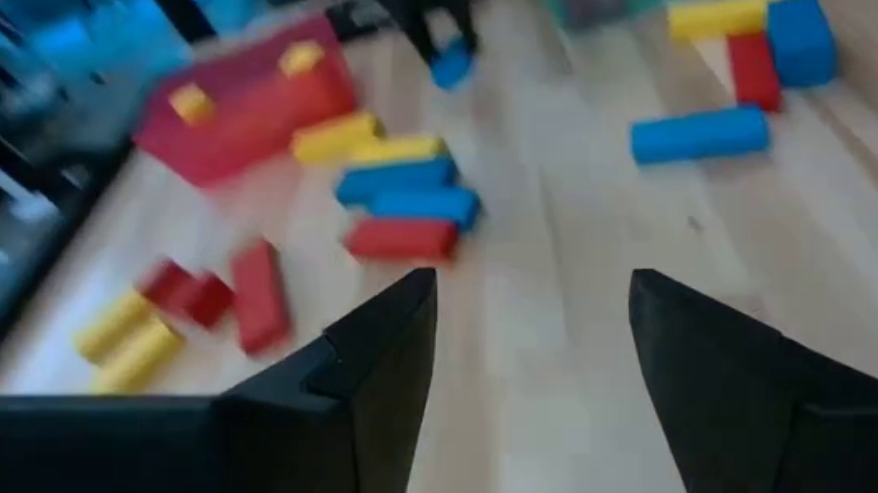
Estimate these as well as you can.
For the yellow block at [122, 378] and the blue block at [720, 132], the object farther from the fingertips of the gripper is the yellow block.
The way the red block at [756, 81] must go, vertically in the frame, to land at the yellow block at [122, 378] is down.
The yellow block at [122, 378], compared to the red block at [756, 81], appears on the left side in the image.
